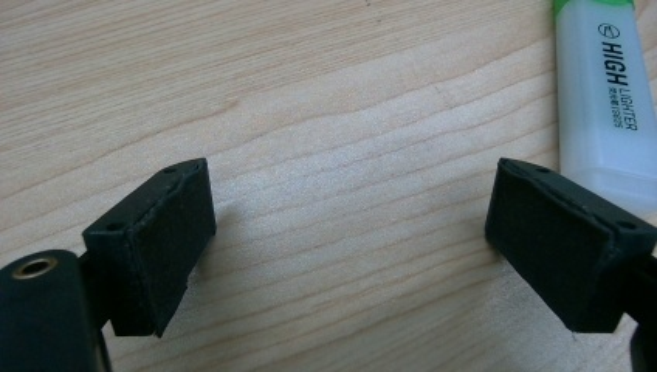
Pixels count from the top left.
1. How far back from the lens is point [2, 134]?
roughly 4.5 inches
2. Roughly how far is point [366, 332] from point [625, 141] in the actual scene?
roughly 3.7 inches
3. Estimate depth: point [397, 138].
roughly 4.5 inches
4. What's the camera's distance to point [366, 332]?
roughly 3.6 inches
